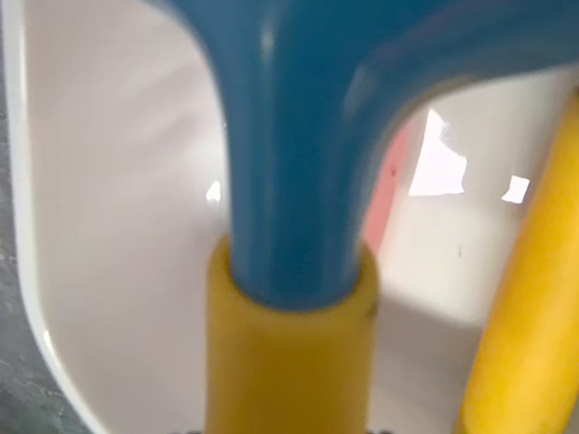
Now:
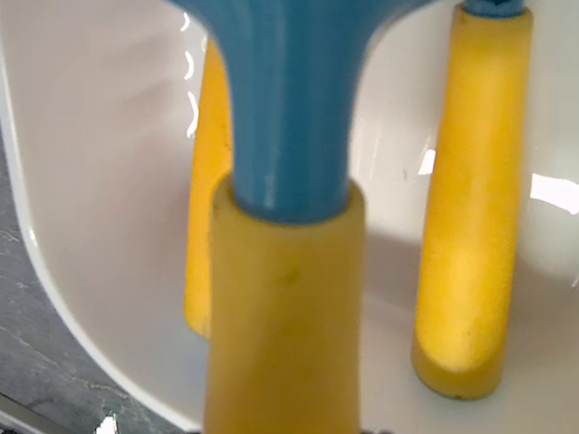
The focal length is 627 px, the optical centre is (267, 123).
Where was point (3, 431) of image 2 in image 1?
out of view
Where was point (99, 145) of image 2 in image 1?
[115, 184]
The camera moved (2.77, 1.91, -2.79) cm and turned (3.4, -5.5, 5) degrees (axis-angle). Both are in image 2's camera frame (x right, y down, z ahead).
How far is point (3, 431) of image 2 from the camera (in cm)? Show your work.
Match in image 1: out of view, so can't triangulate
Depth ≈ 40.0 cm
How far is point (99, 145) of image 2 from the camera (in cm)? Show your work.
Match in image 1: (115, 184)
Lens distortion: small
Corrected for the turn = (115, 184) rotated by (-3.4, 5.5, -5) degrees = (184, 231)
Shift in y = 231 - 145 = 86 px
Pixels from centre = 231 - 123 = 108 px
Depth = (focal length × move down - pixels from centre × move ahead) / shift = (627 × 1.91 - 108 × (-2.79)) / 86 = (1197.57 - (-301.32)) / 86 = 1498.89 / 86 = 17.4 cm
